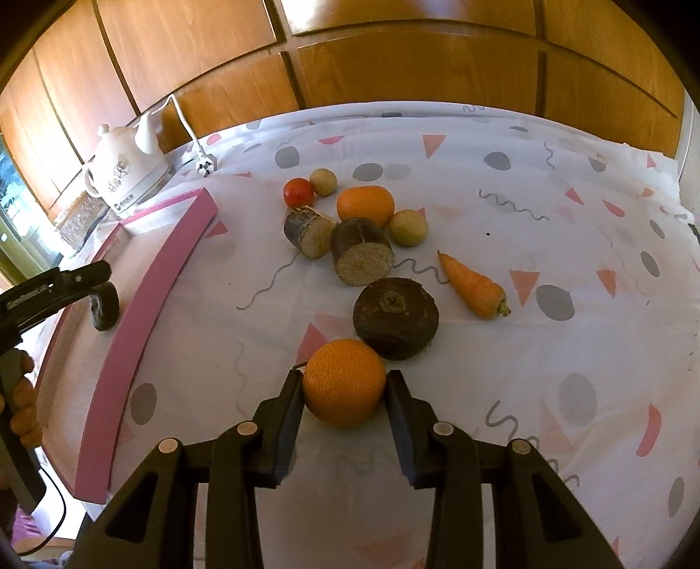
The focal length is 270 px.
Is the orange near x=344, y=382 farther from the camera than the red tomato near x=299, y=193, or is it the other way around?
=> red tomato
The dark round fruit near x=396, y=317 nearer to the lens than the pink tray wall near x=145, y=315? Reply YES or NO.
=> YES.
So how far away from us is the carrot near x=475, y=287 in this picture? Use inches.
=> 5.2
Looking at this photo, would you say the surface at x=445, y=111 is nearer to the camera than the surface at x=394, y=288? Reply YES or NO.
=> NO.
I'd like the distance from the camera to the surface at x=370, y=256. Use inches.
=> 5.8
